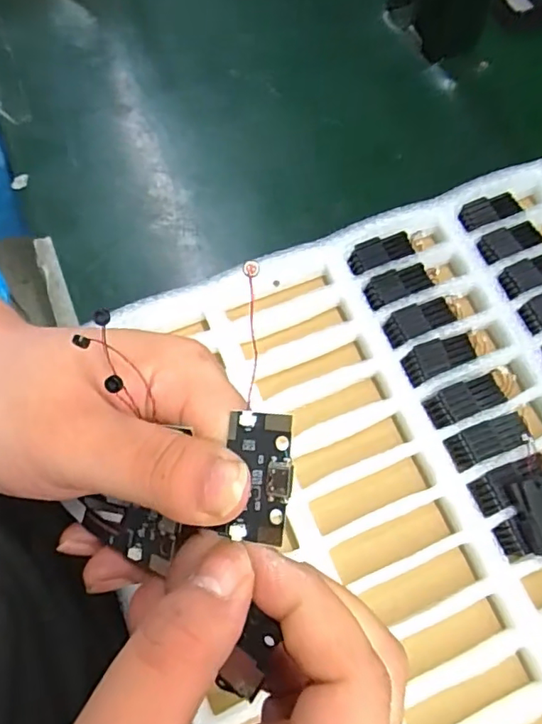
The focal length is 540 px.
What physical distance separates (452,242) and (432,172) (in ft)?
0.437

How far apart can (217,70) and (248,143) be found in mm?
83

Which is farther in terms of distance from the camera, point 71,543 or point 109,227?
point 109,227

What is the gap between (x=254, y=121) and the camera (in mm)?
440

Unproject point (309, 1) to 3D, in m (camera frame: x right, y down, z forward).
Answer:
(0.035, -0.330, 0.493)

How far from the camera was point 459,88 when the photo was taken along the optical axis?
45.8 centimetres

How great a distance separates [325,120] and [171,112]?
0.126 meters

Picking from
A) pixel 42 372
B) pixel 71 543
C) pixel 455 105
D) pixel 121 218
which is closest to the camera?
pixel 42 372

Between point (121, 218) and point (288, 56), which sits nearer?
point (121, 218)

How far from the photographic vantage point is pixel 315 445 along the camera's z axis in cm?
29.6

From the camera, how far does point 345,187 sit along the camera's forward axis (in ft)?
1.378

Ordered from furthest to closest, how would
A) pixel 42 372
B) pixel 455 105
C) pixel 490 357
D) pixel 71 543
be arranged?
pixel 455 105, pixel 490 357, pixel 71 543, pixel 42 372

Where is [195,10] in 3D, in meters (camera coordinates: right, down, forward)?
(-0.069, -0.321, 0.490)

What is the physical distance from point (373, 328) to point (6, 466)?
0.691 feet

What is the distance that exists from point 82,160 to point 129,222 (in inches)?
2.73

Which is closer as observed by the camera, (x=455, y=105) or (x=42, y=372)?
(x=42, y=372)

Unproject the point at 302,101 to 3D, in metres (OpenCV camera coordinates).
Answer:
(0.027, -0.216, 0.447)

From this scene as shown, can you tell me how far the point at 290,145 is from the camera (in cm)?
42.9

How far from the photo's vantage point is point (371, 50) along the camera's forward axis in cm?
47.5

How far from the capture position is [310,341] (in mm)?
312

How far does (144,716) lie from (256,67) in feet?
1.568

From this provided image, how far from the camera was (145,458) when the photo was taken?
0.145 m

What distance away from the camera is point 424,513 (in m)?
0.292
